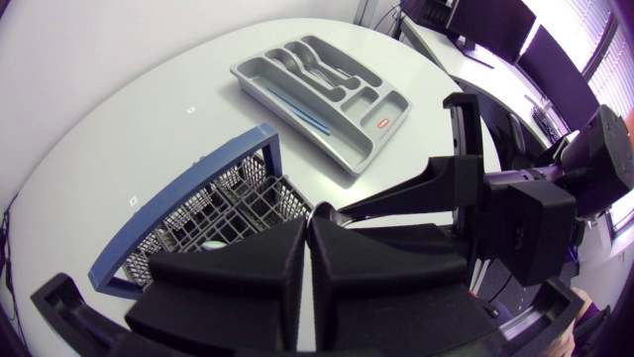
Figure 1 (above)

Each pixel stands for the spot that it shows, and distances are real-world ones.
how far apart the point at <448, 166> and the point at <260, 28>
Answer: about 772 millimeters
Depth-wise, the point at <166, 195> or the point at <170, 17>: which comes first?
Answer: the point at <166, 195>
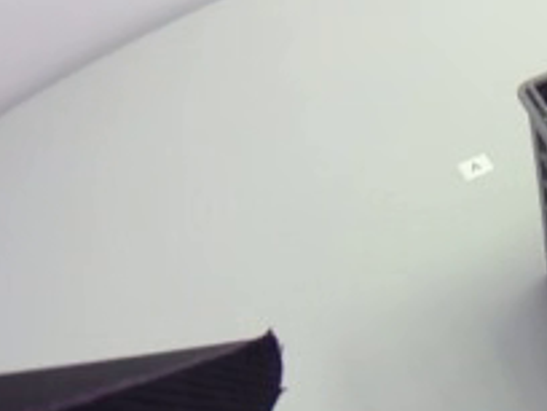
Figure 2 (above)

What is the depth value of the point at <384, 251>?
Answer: about 327 millimeters
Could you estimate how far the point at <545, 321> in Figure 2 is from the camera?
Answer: about 261 millimeters
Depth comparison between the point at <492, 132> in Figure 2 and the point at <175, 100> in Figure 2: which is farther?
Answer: the point at <175, 100> in Figure 2
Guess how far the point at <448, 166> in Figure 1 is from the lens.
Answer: about 108 millimeters
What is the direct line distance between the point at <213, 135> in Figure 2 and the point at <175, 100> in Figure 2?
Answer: about 77 millimeters
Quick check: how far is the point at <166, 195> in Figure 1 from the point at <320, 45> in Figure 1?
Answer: about 582 millimeters
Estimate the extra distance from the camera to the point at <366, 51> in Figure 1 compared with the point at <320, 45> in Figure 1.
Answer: about 103 millimeters
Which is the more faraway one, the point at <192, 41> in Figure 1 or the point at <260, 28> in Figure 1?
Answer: the point at <260, 28> in Figure 1
